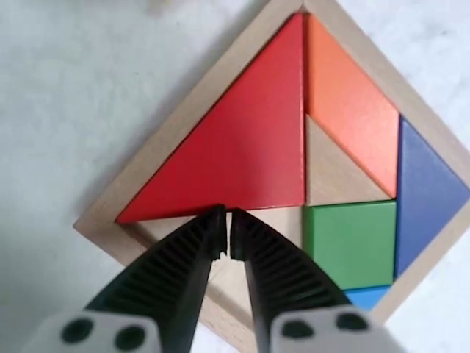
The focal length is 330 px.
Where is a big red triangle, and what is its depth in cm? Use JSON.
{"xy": [242, 154], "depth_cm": 12.0}
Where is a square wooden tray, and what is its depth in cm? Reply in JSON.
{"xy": [96, 218], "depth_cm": 11.7}
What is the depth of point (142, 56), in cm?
11.9
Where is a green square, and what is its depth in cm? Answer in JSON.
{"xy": [349, 243], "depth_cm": 13.0}
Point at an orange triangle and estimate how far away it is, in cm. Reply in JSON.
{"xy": [345, 110], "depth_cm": 12.2}
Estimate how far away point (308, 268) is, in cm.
9.3
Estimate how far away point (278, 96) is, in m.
0.119
